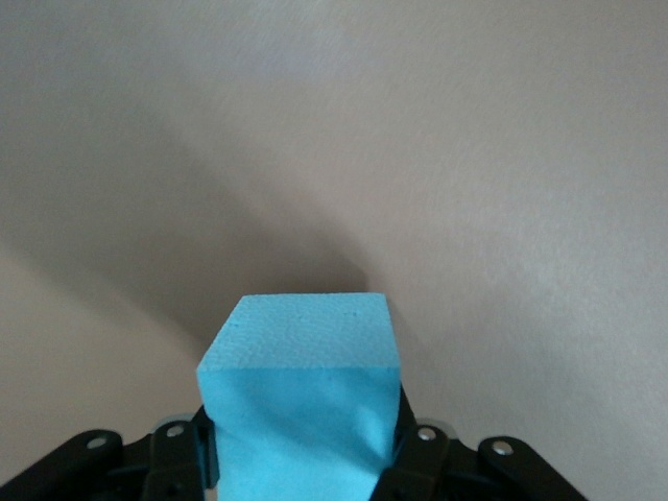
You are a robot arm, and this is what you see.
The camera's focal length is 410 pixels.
**Question:** is the surface at (x=183, y=90) closer than 10 cm to the camera
**Answer:** No

**Question:** Find the depth of the light blue cube at pixel (x=303, y=407). Answer in a sentence.
**Answer:** It's about 11.7 cm away.

**Question:** Depth-wise, the surface at (x=371, y=437) or the surface at (x=41, y=219): which comes first? Answer in a sentence.
**Answer:** The closer one is the surface at (x=371, y=437).

**Question:** How far is the surface at (x=179, y=342) from where the picture was taken? Answer in a sentence.
**Answer:** It's roughly 19.2 cm from the lens.

**Question:** camera to the surface at (x=103, y=210) distance pls
Tell me briefly.
**Answer:** Maybe 17.6 cm.

**Question:** Hey, which is nearer the camera, the surface at (x=437, y=90) or the surface at (x=371, y=406)? Tell me briefly.
**Answer:** The surface at (x=371, y=406), by the look of it.

**Question:** What is the true 3D distance from the surface at (x=183, y=90) to the light blue cube at pixel (x=303, y=407)? Answer in a sentence.
**Answer:** That's roughly 12.9 cm.

